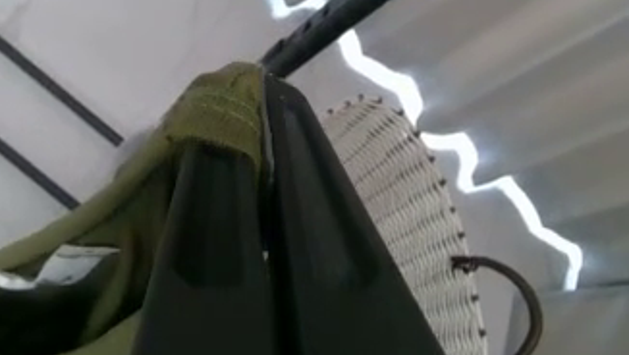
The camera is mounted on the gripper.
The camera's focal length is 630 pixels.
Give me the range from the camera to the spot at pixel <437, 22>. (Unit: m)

Depth: 1.360 m.

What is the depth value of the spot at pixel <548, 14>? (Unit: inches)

Around 49.8 in.

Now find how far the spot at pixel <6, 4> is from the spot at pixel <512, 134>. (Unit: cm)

About 110.8 cm.

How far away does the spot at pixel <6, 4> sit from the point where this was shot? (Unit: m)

0.995 m or so.

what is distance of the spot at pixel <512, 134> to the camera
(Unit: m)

Depth: 1.497 m.

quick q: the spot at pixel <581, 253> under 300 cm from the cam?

yes

